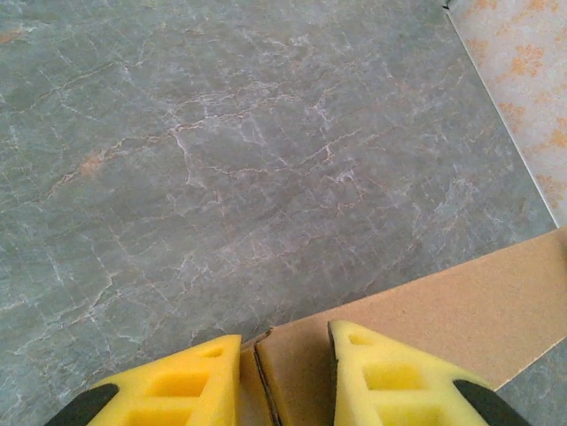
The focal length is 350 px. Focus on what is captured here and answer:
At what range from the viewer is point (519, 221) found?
444mm

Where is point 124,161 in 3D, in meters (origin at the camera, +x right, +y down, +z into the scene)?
(-0.102, -0.034, 0.230)

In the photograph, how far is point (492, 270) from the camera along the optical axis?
14.7 cm

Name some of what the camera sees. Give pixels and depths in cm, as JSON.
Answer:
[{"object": "box", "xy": [461, 302], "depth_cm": 12.7}]

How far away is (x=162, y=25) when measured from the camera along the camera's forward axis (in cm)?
28.5

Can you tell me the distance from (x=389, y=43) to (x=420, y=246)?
276 millimetres

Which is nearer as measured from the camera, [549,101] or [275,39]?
[275,39]

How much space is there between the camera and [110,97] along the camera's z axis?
24.1 cm

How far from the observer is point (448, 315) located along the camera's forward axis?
12.1cm

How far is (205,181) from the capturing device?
0.252m

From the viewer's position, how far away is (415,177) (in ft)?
1.221

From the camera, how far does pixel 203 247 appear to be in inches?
9.22

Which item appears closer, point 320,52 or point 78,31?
point 78,31

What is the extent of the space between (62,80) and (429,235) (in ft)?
1.104

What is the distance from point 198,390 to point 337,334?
32 mm

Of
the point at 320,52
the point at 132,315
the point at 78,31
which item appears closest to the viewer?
the point at 132,315

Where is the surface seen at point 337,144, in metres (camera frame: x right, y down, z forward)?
(0.055, -0.066, 0.332)

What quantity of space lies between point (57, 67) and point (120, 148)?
2.69 inches
